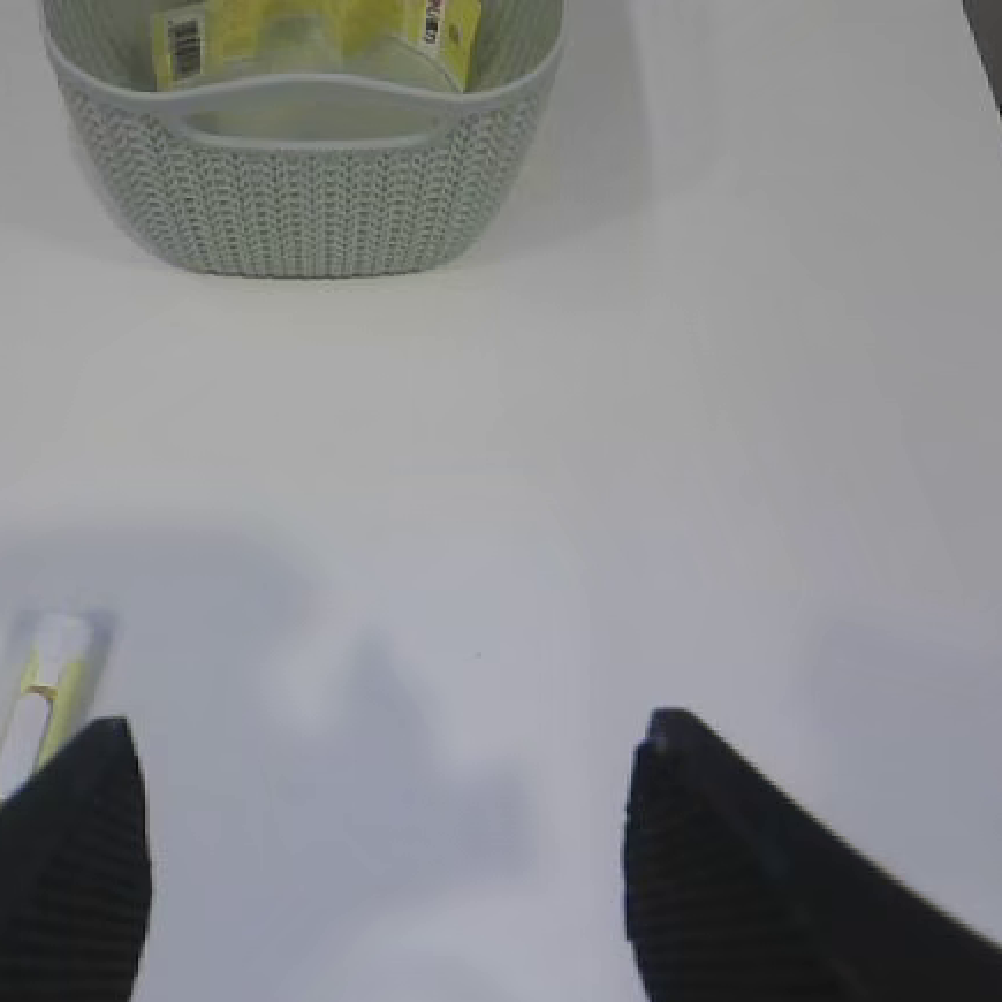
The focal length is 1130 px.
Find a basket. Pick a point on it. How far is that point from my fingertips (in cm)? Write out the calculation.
Where the fingertips would meet: at (383, 747), depth ≈ 12.1 cm
Basket: at (238, 206), depth ≈ 33.9 cm
Ahead = object depth − fingertip depth = 33.9 − 12.1 = 21.8 cm
Right of the fingertips ≈ -4.5 cm
Down from the fingertips ≈ -11.7 cm
Total distance = √(ahead² + right² + down²) = √(21.8² + (-4.5)² + (-11.7)²) = 25.1 cm
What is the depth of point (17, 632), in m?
0.326
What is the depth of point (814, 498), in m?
0.357
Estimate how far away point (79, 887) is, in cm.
9.4
